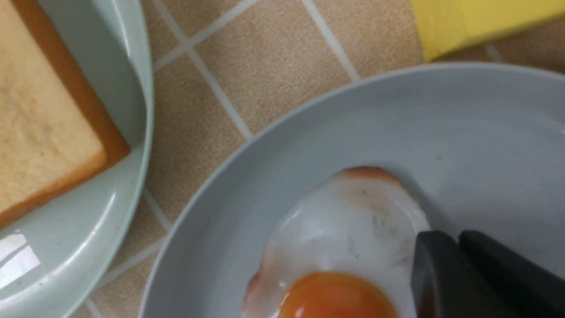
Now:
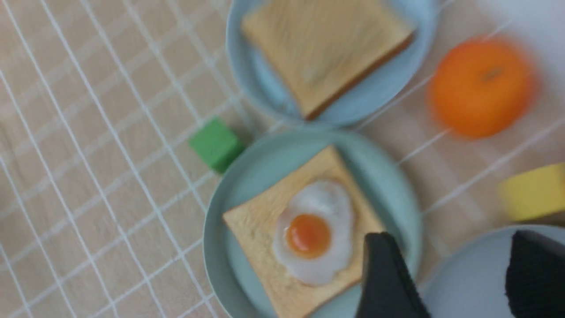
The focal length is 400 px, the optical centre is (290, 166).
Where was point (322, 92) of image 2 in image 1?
out of view
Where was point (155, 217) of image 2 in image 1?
out of view
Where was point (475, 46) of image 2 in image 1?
out of view
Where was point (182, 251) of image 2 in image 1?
out of view
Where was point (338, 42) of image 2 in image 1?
out of view
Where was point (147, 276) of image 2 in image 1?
out of view
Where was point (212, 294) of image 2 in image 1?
out of view
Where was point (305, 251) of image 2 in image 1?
out of view
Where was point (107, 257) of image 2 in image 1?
out of view
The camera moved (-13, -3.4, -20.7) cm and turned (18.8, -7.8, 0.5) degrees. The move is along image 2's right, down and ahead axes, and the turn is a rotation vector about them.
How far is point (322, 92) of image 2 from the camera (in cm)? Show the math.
Match in image 1: out of view, so can't triangulate
Depth: about 35.6 cm
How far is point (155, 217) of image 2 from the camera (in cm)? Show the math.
Match in image 1: out of view, so can't triangulate
Depth: about 38.9 cm
